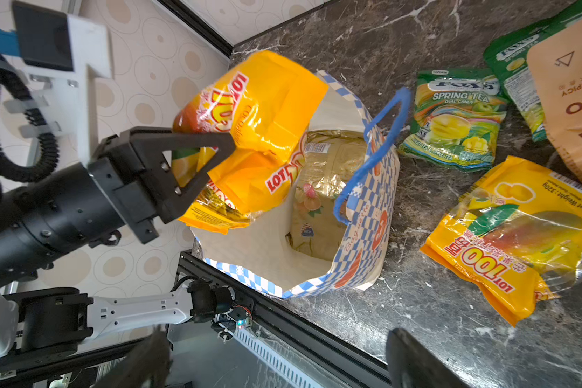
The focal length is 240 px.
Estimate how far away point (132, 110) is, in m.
0.70
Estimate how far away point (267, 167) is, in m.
0.21
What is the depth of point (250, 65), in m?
0.19
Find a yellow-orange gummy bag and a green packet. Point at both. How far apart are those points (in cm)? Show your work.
Yellow-orange gummy bag: pixel (525, 235), depth ≈ 27.7 cm
Green packet: pixel (460, 101), depth ≈ 35.1 cm
Difference across the image ≈ 18.0 cm
Depth difference = 35.1 − 27.7 = 7.4 cm
Distance = √(difference across the image² + depth difference²) = √(18.0² + 7.4²) = 19.5 cm
